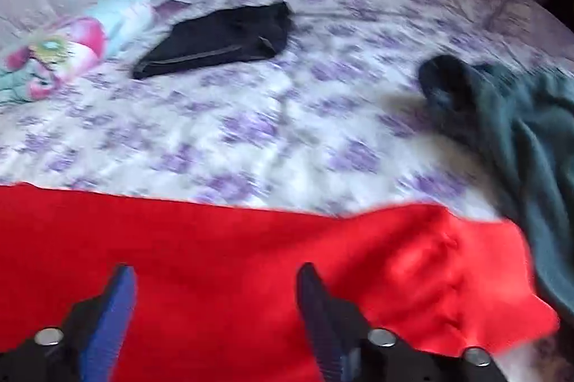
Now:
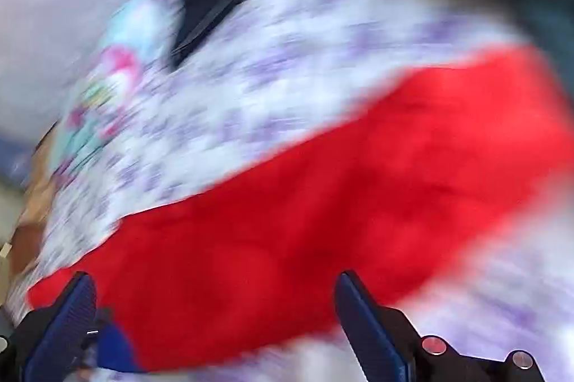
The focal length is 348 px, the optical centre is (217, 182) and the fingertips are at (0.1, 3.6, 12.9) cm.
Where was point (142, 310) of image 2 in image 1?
out of view
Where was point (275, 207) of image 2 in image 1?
[220, 256]
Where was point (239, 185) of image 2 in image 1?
[178, 216]
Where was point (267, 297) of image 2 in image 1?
[185, 341]
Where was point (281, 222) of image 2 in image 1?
[224, 274]
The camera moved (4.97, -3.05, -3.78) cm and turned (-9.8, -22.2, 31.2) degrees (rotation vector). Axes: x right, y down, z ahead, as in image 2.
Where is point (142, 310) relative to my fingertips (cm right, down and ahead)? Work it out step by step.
In image 1: out of view, so can't triangulate
Depth by eye ≈ 30.3 cm
Right of the camera ≈ -6.9 cm
Down from the camera ≈ 11.9 cm
Offset = (right, down, depth) − fingertips = (-6.9, 11.9, 30.3) − (0.1, 3.6, 12.9) = (-7.0, 8.3, 17.4) cm
Between the fingers? no
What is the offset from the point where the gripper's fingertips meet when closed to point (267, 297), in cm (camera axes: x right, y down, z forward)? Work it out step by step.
In image 1: (185, 341)
Lens distortion: large, but it has little effect on this depth
Without the rotation = (185, 341) rotated by (9.8, 22.2, -31.2) degrees = (390, 242)
Shift in x = 390 − 267 = 123 px
Pixels from centre = 390 − 217 = 173 px
Depth = (focal length × move right − pixels from centre × move ahead) ÷ shift = (348 × 4.97 − 173 × (-3.78)) ÷ 123 = (1729.56 − (-653.94)) ÷ 123 = 2383.5 ÷ 123 = 19.4 cm
Right of the camera ≈ 2.9 cm
Down from the camera ≈ 6.7 cm
Offset = (right, down, depth) − fingertips = (2.9, 6.7, 19.4) − (0.1, 3.6, 12.9) = (2.8, 3.1, 6.5) cm
Between the fingers? no
